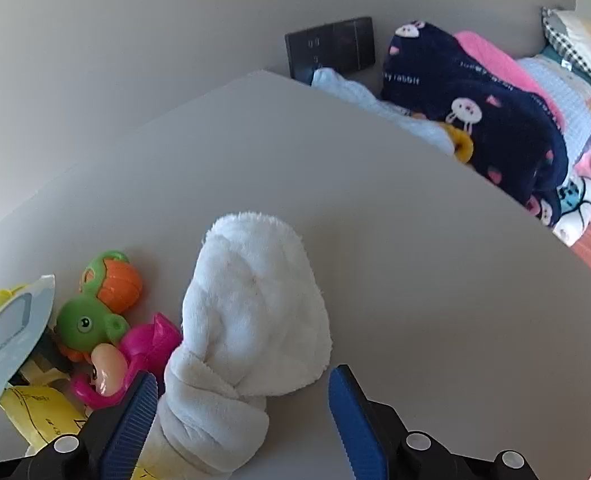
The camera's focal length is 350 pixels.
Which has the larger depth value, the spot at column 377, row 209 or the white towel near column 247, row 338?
spot at column 377, row 209
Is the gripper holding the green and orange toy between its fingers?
No, it isn't
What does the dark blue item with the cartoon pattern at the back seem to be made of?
It seems to be made of soft fabric.
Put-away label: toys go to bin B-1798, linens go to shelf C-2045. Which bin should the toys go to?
Bin B-1798
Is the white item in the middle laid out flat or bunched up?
Bunched up
